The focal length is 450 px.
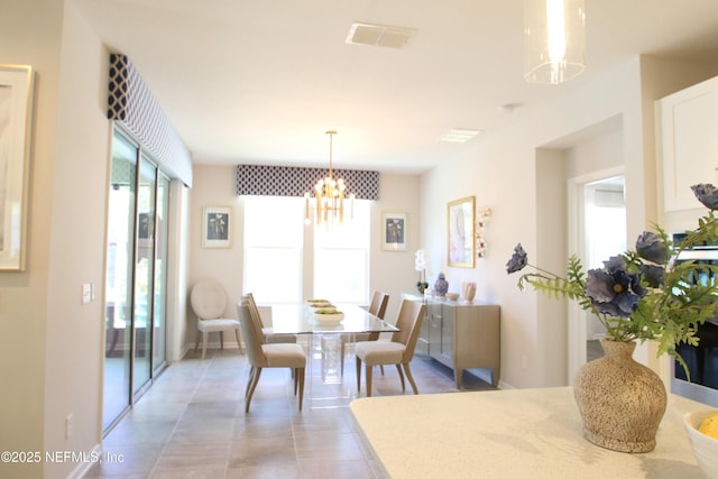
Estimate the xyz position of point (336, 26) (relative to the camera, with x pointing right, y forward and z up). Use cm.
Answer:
(-13, 265, 125)

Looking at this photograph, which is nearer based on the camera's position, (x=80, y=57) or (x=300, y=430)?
(x=80, y=57)

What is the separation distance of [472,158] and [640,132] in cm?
251

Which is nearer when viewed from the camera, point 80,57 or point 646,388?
point 646,388

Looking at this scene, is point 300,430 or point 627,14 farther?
point 300,430

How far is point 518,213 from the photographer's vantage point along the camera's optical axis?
4402 millimetres

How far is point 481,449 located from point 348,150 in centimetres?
489

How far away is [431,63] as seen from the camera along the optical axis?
313 centimetres

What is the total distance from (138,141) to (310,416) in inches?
106

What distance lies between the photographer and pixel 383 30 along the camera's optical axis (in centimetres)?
267

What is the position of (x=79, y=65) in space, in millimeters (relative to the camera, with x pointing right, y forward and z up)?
(-1558, 2523, 968)

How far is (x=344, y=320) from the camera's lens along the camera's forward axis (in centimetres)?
438

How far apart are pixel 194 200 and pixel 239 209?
2.08ft

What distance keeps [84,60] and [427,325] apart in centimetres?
424

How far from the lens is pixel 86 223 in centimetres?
272

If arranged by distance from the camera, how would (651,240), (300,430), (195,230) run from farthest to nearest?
(195,230)
(300,430)
(651,240)

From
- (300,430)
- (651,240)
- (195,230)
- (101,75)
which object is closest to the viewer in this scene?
(651,240)

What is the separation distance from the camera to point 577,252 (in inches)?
161

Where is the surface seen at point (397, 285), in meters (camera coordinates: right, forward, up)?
(0.61, 7.09, -0.72)

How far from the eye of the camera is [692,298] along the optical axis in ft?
3.24

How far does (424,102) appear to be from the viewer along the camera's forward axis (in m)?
3.91

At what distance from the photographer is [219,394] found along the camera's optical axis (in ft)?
14.2

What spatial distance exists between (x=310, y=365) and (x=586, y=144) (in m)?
3.15
